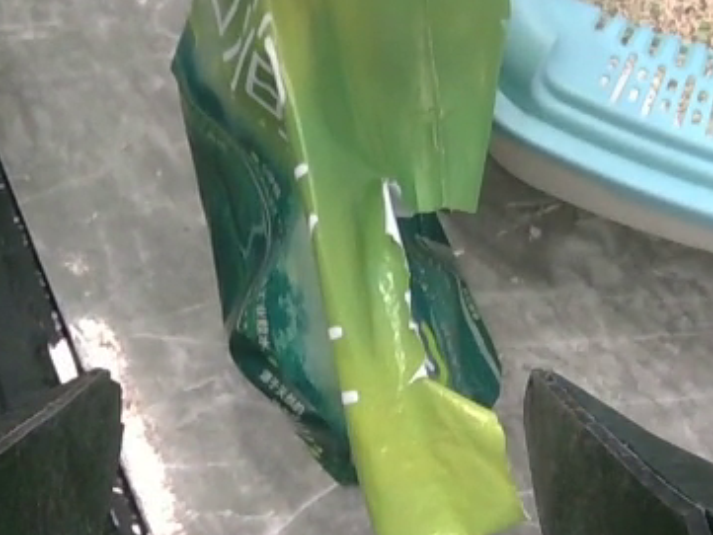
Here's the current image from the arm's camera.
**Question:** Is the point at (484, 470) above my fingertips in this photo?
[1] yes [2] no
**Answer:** 2

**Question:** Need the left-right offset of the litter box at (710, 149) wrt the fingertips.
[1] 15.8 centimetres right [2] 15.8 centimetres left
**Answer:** 1

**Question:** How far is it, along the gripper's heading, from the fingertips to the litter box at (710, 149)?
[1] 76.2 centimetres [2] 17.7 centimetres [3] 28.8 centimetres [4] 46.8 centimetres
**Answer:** 2

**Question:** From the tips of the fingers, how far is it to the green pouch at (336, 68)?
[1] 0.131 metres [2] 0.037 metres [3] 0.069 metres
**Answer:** 1

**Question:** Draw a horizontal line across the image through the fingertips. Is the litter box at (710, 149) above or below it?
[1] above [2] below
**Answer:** 1

